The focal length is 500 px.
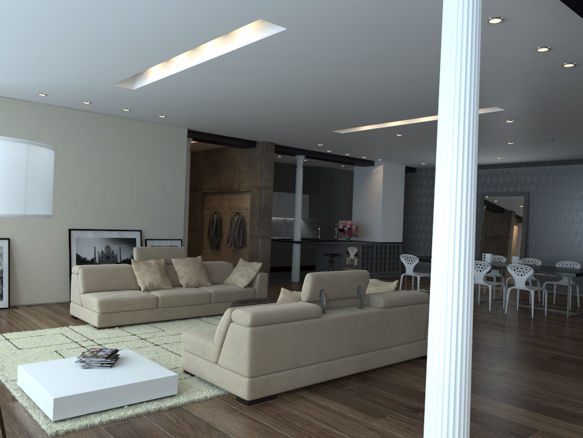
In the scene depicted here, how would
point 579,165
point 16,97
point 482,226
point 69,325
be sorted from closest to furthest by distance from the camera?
point 69,325, point 16,97, point 579,165, point 482,226

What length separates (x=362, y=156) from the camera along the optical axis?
39.7 ft

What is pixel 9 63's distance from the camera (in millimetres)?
5525

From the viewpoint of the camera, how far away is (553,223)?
11493mm

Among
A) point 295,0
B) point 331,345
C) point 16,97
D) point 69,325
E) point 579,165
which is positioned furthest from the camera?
point 579,165

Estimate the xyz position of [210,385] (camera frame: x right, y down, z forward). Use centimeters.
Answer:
(-66, 136, 413)

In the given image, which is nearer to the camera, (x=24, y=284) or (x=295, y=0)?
(x=295, y=0)

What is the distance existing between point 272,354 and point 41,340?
2952mm

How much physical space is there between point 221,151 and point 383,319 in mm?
7579

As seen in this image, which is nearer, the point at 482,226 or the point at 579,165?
the point at 579,165

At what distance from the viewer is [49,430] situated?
10.4 ft

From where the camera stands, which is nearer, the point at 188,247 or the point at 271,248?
the point at 188,247

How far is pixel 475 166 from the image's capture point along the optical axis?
2.07 m

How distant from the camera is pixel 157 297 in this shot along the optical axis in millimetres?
6452

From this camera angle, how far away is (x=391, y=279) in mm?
12802

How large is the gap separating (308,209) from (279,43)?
10366 mm

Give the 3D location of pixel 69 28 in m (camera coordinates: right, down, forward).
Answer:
(-1.94, -1.66, 4.41)

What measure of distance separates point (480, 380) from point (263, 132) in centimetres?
598

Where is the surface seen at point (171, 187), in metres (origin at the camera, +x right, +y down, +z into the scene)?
(-2.14, -0.55, 8.96)

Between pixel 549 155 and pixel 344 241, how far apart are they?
4.90 meters

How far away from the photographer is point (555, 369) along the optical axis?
5089 millimetres

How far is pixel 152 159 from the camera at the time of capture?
871 centimetres

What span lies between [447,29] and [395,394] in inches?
120
